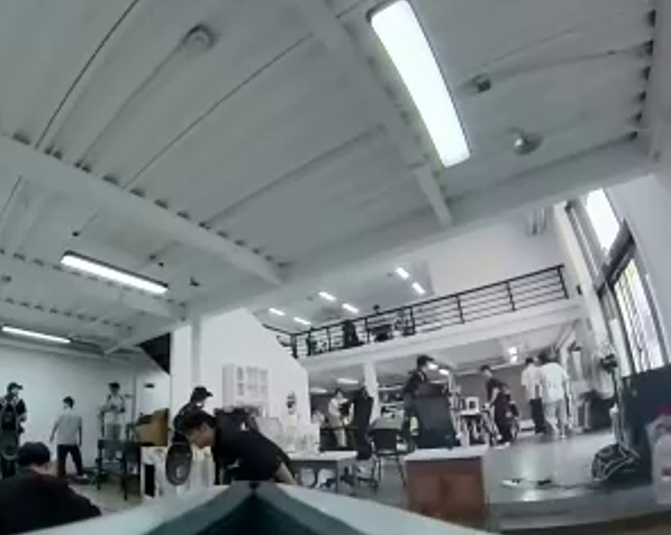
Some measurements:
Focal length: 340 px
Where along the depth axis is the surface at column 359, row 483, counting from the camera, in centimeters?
roughly 334.7 cm
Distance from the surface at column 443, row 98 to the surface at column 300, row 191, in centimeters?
roughly 140.4 cm
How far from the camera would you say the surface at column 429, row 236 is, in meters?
roughly 3.277 m
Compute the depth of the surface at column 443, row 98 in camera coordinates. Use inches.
roughly 68.5 in
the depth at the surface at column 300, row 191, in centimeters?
roughly 282.4 cm
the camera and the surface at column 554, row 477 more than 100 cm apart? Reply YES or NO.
YES
